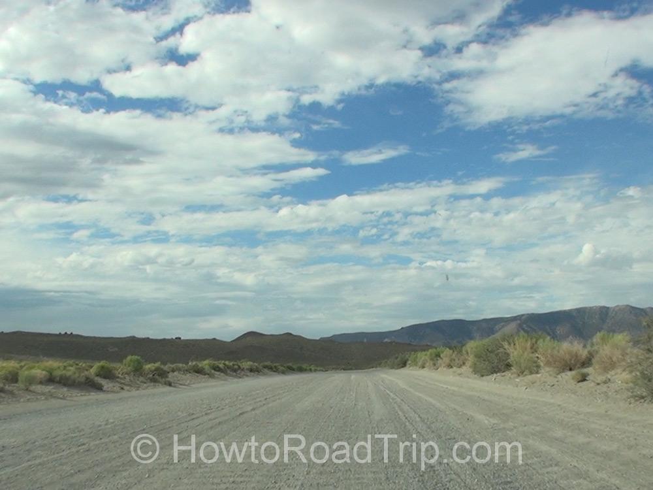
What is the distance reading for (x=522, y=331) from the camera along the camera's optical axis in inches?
1191

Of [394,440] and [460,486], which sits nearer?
[460,486]

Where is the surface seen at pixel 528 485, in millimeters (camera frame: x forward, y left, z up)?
(7230, -2308, -2747)

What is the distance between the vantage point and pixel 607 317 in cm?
7731

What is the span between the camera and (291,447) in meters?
10.0

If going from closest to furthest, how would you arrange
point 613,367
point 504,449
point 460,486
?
point 460,486 → point 504,449 → point 613,367

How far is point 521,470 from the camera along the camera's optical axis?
26.5ft

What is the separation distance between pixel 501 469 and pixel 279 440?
158 inches

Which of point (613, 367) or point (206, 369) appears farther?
point (206, 369)

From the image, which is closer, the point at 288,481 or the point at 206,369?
the point at 288,481

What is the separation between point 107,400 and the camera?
69.7 feet

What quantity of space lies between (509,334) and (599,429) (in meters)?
19.5

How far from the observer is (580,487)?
712 cm

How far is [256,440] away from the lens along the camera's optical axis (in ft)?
35.1

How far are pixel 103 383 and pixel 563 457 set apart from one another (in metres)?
25.3

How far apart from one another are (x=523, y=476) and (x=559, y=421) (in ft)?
17.3

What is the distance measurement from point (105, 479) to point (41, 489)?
72 cm

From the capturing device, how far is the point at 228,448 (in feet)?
32.3

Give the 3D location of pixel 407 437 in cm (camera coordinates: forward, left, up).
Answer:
(1086, -138, -330)

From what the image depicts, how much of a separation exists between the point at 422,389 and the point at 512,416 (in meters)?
10.9

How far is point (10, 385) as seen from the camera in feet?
76.1

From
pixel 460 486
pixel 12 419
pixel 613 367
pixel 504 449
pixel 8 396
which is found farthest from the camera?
pixel 8 396

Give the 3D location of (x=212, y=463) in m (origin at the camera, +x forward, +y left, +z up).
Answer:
(8.73, 1.57, -3.01)
